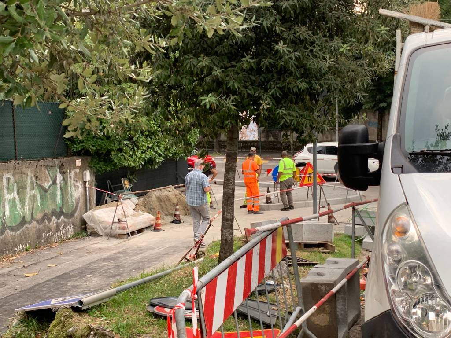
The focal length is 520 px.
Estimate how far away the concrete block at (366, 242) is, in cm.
943.8
